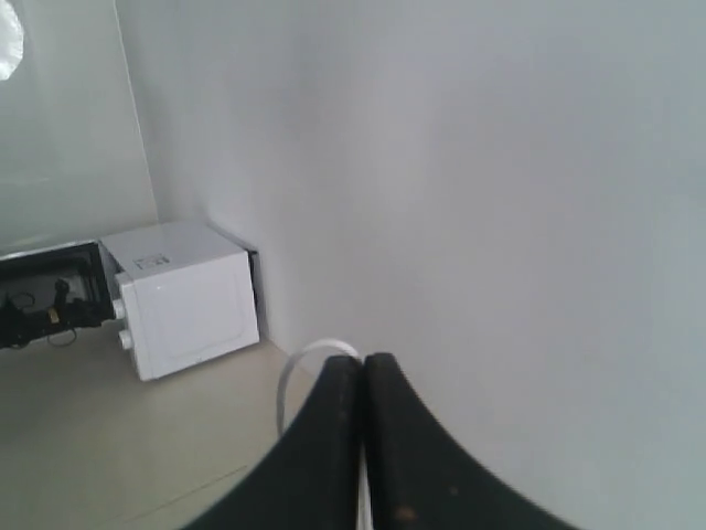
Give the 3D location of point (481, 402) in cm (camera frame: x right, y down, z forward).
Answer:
(17.7, 21.6, 74.4)

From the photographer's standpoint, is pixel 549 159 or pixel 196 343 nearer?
pixel 549 159

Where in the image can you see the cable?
(282,389)

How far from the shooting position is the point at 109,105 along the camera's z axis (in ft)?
6.381

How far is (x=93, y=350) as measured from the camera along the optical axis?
1451 mm

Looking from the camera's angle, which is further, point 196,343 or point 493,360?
point 196,343

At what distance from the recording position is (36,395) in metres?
1.267

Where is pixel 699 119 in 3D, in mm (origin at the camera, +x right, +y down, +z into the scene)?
(276, -98, 435)

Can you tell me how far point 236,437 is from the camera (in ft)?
3.480

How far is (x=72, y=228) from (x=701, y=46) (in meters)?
1.993

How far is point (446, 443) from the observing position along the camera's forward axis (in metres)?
0.082

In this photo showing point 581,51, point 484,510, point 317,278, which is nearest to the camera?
point 484,510

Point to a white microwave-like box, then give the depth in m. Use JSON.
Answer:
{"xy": [182, 299], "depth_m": 1.270}

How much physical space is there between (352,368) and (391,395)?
0.014m

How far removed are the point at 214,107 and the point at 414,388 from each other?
0.849 meters

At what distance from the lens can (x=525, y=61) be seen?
560mm

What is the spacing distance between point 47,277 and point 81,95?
0.703 meters

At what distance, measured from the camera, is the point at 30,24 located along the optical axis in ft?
5.777

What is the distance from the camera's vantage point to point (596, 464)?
1.979 ft
